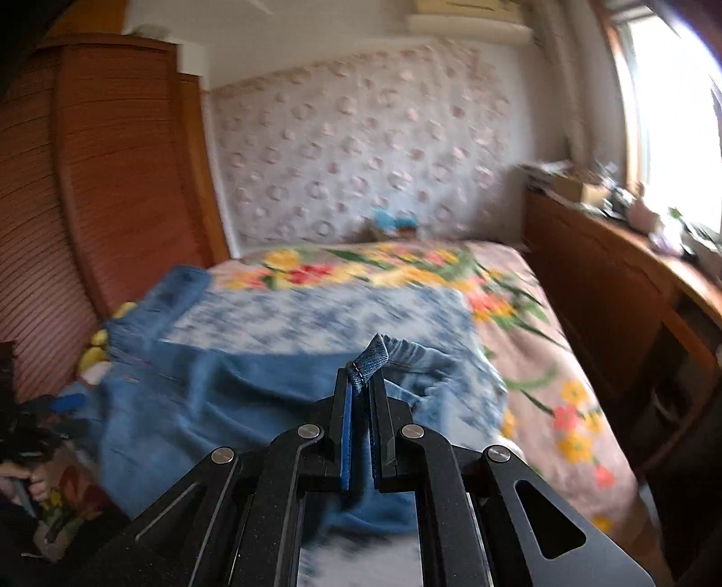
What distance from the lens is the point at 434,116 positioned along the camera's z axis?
1541mm

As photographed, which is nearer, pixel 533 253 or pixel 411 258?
pixel 411 258

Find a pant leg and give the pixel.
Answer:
(372, 357)

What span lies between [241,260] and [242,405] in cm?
122.1

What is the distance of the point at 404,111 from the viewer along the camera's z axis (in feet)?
5.125

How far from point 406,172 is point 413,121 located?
38.9 cm

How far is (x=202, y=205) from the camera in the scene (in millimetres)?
1271

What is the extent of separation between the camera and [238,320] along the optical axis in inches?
18.99

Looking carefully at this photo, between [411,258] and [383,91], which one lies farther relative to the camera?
[383,91]

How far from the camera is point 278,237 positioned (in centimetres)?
220.8

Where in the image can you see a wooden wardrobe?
[90, 181]

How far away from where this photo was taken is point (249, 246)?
7.529 ft

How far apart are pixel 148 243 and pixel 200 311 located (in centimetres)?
74.8

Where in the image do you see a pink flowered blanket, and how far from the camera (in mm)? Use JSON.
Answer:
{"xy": [519, 316], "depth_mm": 822}

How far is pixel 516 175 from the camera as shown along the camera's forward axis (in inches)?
64.22

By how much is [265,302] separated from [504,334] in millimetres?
670

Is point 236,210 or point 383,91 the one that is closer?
point 383,91

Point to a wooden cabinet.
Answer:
(609, 280)

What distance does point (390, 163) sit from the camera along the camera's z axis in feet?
5.873

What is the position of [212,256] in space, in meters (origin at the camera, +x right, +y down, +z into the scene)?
(-0.781, -0.315, 1.379)

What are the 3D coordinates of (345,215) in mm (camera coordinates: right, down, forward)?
(-74, -739, 2036)
